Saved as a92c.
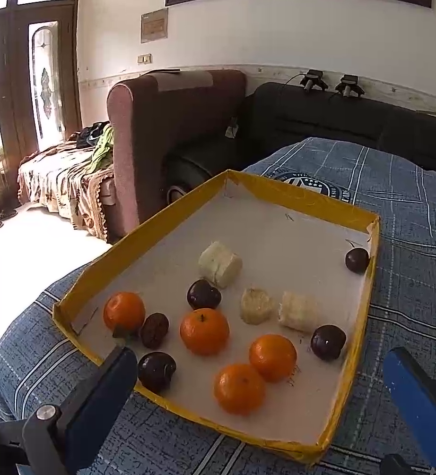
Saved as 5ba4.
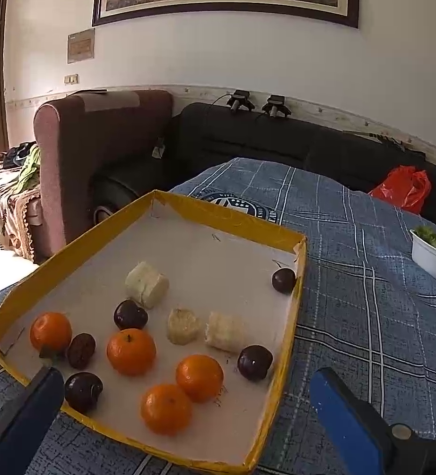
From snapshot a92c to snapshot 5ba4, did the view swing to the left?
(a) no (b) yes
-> (a) no
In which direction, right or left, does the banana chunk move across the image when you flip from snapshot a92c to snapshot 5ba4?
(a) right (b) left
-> (b) left
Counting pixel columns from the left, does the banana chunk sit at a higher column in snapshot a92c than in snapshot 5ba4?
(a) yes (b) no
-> (a) yes
